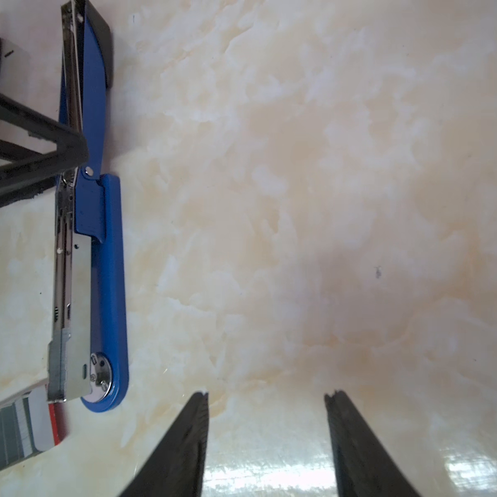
From the hand's current position, the staples at [13, 429] is to the left.
Measured along the approach axis, the fingertips are short of the staples at [13, 429] by 6.1 centimeters.
